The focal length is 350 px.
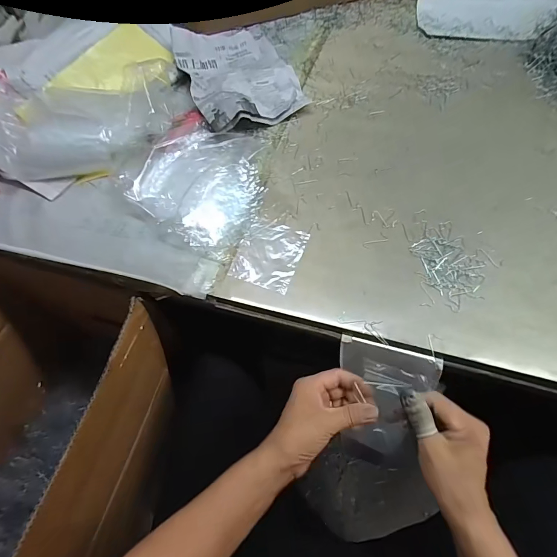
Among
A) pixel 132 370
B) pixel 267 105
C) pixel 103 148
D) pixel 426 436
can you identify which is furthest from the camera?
pixel 267 105

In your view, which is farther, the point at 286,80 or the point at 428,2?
the point at 428,2

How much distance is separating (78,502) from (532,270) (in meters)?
0.634

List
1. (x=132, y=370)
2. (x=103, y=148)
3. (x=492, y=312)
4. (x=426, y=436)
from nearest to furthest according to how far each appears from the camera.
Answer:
(x=426, y=436), (x=492, y=312), (x=132, y=370), (x=103, y=148)

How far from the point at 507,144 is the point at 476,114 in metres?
0.077

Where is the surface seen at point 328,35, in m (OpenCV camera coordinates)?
(0.110, -0.528, 0.758)

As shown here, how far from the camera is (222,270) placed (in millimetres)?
473

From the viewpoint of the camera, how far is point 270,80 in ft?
2.124

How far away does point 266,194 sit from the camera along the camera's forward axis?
53.5 cm

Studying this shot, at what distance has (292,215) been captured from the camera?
0.512m

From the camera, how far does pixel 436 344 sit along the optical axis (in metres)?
0.405

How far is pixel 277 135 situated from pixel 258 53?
0.249m

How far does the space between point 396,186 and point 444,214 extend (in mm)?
80

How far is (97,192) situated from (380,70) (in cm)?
56.5

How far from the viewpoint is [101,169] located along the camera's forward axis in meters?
0.560

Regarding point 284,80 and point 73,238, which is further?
point 284,80

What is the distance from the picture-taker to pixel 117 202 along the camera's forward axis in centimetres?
52.7

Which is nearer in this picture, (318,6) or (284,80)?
(284,80)

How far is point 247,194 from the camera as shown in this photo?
53.6 centimetres

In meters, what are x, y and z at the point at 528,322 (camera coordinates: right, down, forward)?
(0.299, 0.053, 0.417)

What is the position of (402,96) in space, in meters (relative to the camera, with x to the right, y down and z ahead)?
(0.222, -0.326, 0.628)

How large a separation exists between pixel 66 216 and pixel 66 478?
35.6cm

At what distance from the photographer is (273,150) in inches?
22.89
